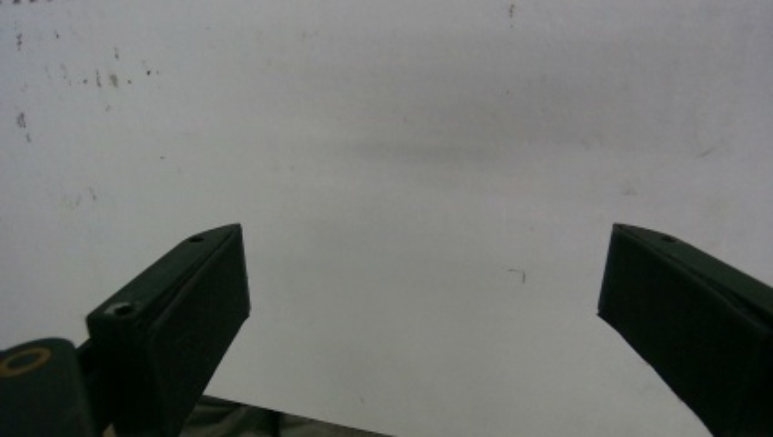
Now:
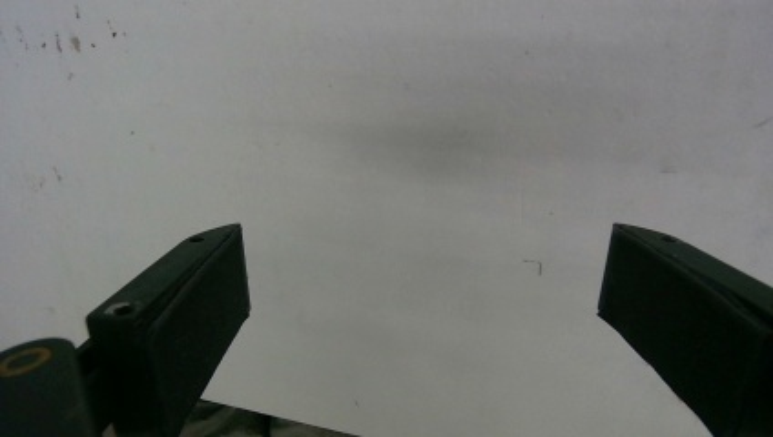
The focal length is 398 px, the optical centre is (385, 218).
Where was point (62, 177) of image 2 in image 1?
[97, 196]
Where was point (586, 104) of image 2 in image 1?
[559, 135]
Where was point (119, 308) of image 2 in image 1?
on the gripper
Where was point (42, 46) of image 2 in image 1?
[84, 82]
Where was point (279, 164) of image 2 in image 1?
[294, 186]
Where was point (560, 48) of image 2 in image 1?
[536, 88]
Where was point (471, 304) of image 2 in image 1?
[464, 309]
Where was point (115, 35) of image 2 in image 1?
[149, 73]
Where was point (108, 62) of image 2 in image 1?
[142, 96]
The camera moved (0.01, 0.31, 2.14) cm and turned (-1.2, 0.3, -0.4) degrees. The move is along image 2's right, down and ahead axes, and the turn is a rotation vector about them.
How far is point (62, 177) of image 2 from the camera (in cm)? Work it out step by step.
Match in image 1: (97, 196)
Lens distortion: small
With the camera's turn undone = (97, 196) rotated by (1.2, -0.3, 0.4) degrees = (94, 185)
Disparity in x = 94 - 62 = 32 px
Pixels from centre = 94 - 385 = -291 px
Depth = (focal length * move right - pixels from centre * move ahead) / disparity = (398 * 0.01 - (-291) * 2.14) / 32 = (3.98 - (-622.74)) / 32 = 626.72 / 32 = 19.6 cm
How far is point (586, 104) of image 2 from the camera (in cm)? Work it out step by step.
Match in image 1: (559, 135)
Lens distortion: small
With the camera's turn undone = (559, 135) rotated by (1.2, -0.3, 0.4) degrees = (558, 128)
Disparity in x = 558 - 586 = -28 px
Pixels from centre = 558 - 385 = 173 px
Depth = (focal length * move right - pixels from centre * move ahead) / disparity = (398 * 0.01 - 173 * 2.14) / (-28) = (3.98 - 370.22) / (-28) = -366.24 / (-28) = 13.1 cm
